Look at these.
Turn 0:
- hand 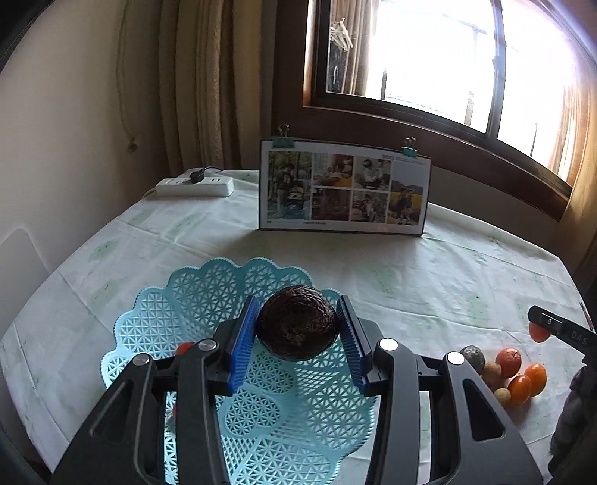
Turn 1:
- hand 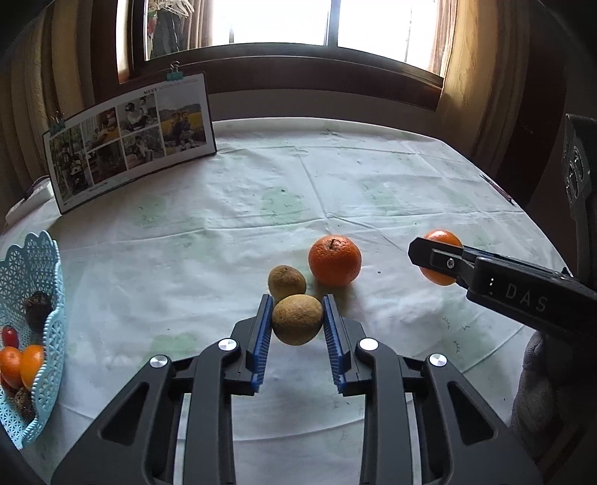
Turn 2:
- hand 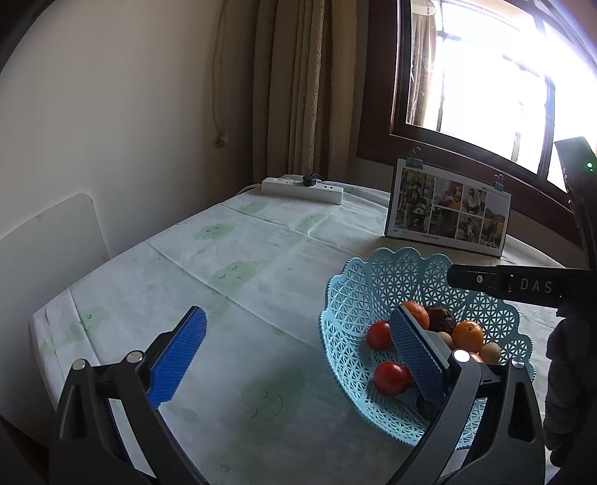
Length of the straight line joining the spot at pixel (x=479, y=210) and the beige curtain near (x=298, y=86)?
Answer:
~0.652 meters
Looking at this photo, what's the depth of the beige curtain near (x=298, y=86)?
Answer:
~0.636 meters
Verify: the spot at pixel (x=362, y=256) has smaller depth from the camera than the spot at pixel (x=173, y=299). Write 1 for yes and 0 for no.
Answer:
0
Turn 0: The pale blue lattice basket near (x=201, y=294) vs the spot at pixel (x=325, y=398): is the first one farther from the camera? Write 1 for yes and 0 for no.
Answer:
1
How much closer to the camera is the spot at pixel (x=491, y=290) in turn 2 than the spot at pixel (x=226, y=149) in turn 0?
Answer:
0.585 meters
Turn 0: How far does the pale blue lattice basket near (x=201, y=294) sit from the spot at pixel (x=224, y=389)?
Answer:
~0.169 meters
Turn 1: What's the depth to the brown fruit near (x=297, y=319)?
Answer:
~0.104 meters
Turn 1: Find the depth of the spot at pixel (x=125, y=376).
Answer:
~0.104 meters
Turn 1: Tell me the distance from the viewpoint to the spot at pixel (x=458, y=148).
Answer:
~0.693 meters
